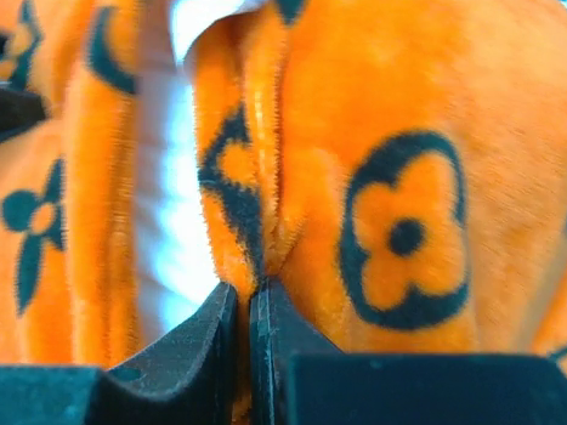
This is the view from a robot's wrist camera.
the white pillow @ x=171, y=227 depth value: 16.1 centimeters
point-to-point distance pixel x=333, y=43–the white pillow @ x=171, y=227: 8.2 centimeters
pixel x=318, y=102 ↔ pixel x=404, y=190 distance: 3.9 centimeters
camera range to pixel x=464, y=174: 15.5 centimeters
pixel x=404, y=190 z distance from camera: 14.9 centimeters
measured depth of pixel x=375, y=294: 14.6 centimeters
